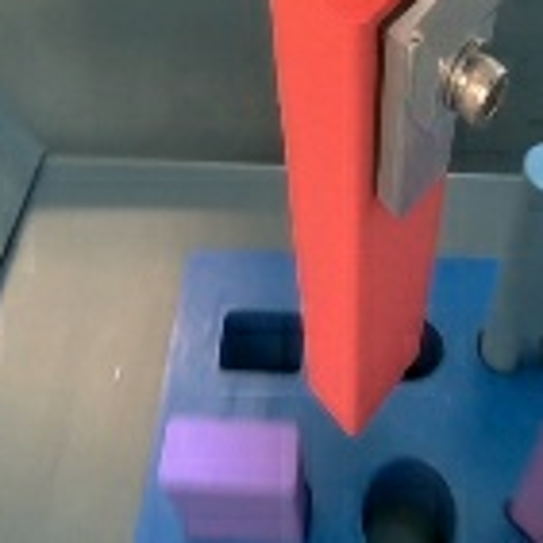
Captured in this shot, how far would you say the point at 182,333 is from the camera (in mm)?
322

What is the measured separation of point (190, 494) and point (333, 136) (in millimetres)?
144

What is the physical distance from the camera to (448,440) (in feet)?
0.918

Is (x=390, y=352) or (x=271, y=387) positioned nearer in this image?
(x=390, y=352)

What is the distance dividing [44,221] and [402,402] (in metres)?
0.273

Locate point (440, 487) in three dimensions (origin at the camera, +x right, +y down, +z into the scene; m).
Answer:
(0.079, 0.076, 0.277)

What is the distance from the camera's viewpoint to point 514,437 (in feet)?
0.909

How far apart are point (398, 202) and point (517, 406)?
18.6 centimetres

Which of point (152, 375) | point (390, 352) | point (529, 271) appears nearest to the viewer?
point (390, 352)

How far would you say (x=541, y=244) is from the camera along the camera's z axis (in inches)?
9.08

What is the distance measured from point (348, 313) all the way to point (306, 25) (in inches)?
2.78

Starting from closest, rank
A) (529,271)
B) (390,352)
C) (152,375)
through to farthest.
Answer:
(390,352) → (529,271) → (152,375)

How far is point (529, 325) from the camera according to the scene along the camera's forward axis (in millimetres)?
266

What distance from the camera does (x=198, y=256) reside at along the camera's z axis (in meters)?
0.344

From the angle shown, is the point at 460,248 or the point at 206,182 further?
the point at 206,182

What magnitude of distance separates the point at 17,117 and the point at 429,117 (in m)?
0.401

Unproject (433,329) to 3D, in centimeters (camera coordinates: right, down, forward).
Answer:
(8.5, 2.3, 30.8)

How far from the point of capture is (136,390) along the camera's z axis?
0.366 m

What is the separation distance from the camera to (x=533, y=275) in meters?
0.243

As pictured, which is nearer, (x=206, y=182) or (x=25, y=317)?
(x=25, y=317)

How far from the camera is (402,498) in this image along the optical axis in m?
0.302

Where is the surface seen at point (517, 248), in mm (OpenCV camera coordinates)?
(102, -7, 241)

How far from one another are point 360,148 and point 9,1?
0.356m
